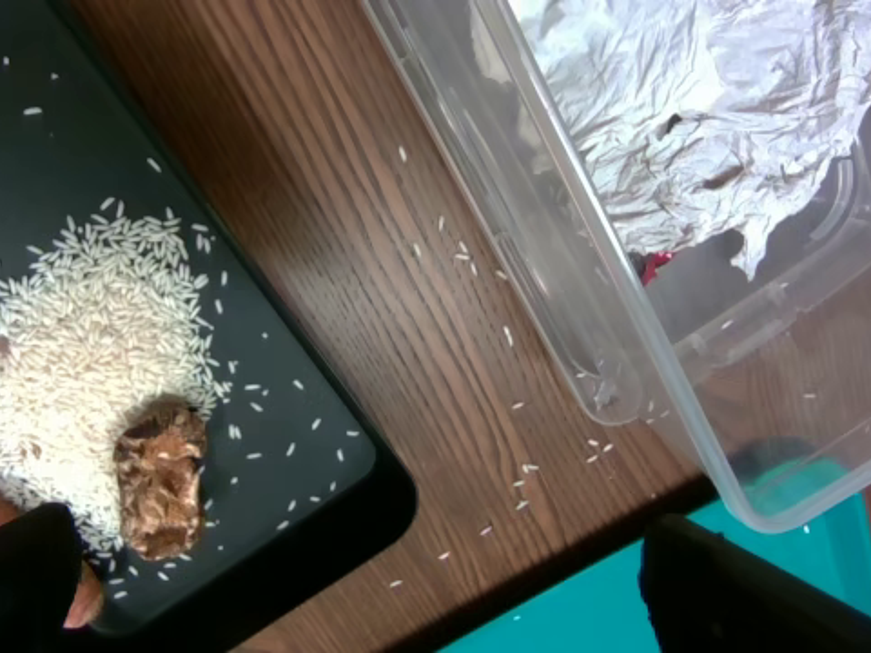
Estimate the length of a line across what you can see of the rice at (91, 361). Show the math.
Physical size ~ 13.7 cm
Edge pixels: (0, 491), (179, 237)
Size in pixels = sqrt((179 - 0)**2 + (491 - 237)**2) = 311 px
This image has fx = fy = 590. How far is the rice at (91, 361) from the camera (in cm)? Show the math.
Distance from the camera = focal length * physical size / size in pixels = 590 * 13.7 / 311 = 26.0 cm
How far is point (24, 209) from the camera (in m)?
0.226
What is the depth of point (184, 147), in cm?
23.2
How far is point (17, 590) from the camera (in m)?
0.079
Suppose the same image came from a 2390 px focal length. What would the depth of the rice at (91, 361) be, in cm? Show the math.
Distance from the camera = focal length * physical size / size in pixels = 2390 * 13.7 / 311 = 105.3 cm
